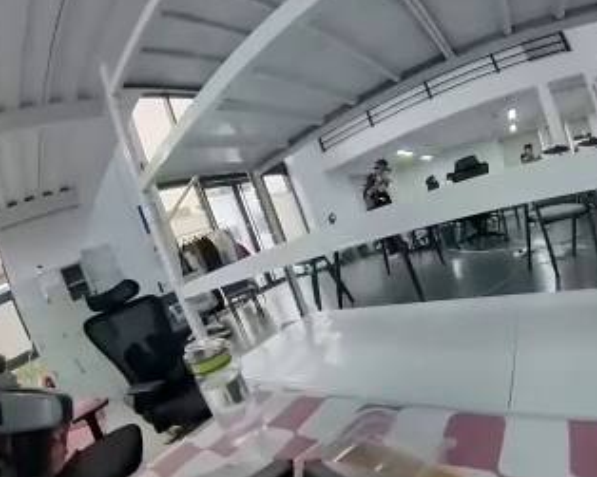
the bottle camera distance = 0.35 meters
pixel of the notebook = can't see any notebook
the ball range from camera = not found
